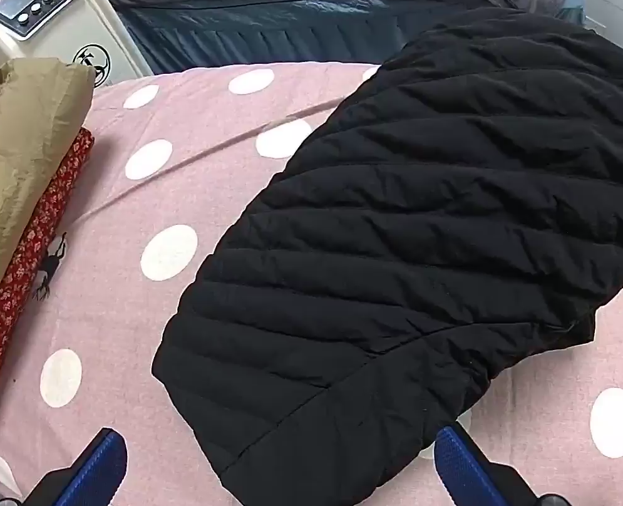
Q1. Which sits further from the lens, the spot at column 451, row 101 or the red floral fabric at column 23, row 294?
A1. The red floral fabric at column 23, row 294

Q2. Which sits further from the lens, the pink dotted bedcover at column 108, row 294 or the spot at column 470, row 184?
A2. The pink dotted bedcover at column 108, row 294

Q3. Which sits further from the lens, the black quilted jacket at column 438, row 244 or the spot at column 421, row 52?
A3. The spot at column 421, row 52

Q4. Which sits further from the lens, the spot at column 72, row 201 or the spot at column 401, row 111?
A4. The spot at column 72, row 201

